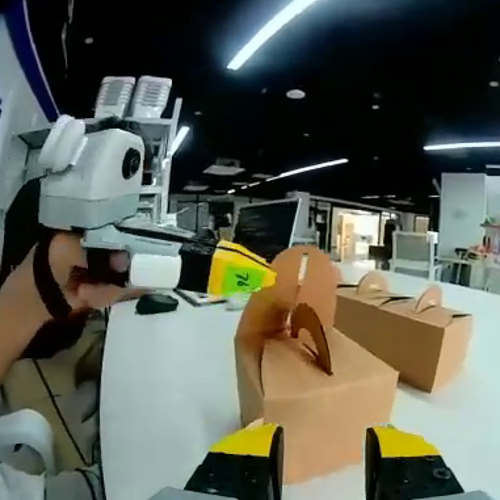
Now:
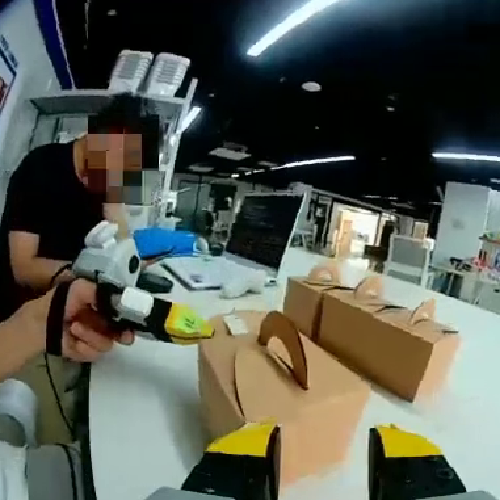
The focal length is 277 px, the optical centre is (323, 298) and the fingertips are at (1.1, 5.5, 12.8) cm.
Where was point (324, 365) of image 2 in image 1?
[347, 350]
